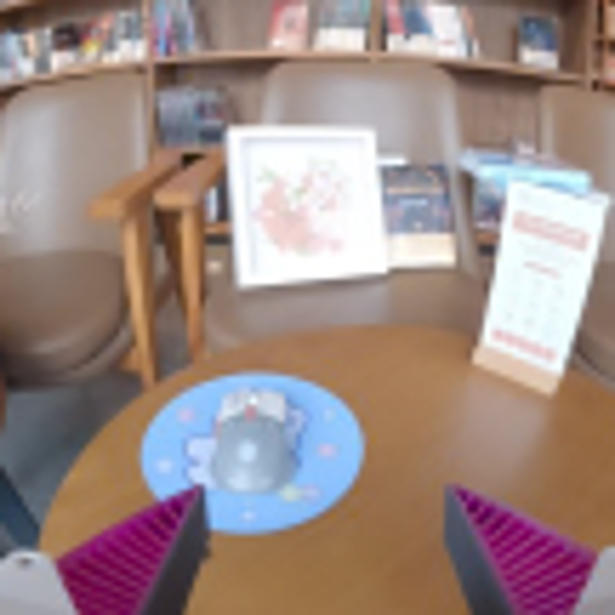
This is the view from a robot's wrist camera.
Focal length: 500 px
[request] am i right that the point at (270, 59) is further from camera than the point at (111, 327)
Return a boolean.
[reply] True
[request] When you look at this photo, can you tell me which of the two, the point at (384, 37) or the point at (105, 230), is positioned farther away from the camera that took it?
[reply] The point at (384, 37)
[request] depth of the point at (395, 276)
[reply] 0.934 m
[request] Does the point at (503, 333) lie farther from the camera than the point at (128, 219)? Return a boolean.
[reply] False
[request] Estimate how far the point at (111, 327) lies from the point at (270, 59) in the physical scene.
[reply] 1.562 m
